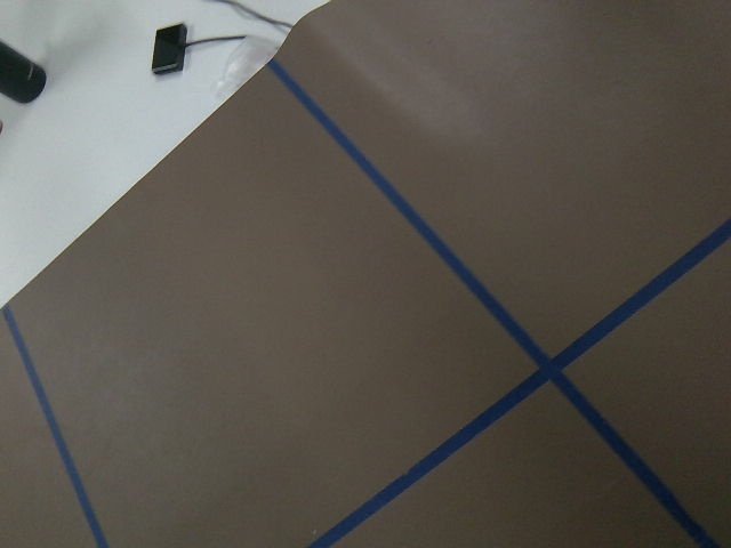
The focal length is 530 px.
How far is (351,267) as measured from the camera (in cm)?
46.2

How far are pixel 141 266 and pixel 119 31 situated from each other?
394 mm

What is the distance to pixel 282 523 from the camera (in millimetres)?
426

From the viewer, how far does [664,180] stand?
395 mm

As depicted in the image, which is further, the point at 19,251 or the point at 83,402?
the point at 19,251

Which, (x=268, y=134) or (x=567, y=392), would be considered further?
(x=268, y=134)

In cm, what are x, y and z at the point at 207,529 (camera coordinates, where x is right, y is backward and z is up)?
(-13.3, -44.6, -21.4)

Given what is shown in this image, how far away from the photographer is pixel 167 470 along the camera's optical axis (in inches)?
18.58

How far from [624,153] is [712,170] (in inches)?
2.40

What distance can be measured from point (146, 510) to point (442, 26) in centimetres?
51.5

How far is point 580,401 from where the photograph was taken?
1.238ft

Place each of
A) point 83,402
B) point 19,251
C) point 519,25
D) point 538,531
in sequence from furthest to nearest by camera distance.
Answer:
point 19,251, point 83,402, point 519,25, point 538,531

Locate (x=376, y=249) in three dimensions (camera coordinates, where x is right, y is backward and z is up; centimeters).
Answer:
(0.9, -45.8, 2.3)

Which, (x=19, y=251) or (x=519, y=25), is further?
(x=19, y=251)

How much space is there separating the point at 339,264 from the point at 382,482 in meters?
0.183

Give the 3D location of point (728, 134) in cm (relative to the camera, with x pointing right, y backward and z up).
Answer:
(26.7, -38.8, 10.5)

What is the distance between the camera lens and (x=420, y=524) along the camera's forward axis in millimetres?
392

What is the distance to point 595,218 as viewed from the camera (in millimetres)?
405

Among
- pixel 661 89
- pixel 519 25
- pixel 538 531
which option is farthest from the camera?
pixel 519 25

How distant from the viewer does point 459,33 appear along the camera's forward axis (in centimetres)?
48.5

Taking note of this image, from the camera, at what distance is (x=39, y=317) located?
567 mm

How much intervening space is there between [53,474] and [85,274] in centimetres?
20.0

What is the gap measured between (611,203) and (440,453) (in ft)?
0.755
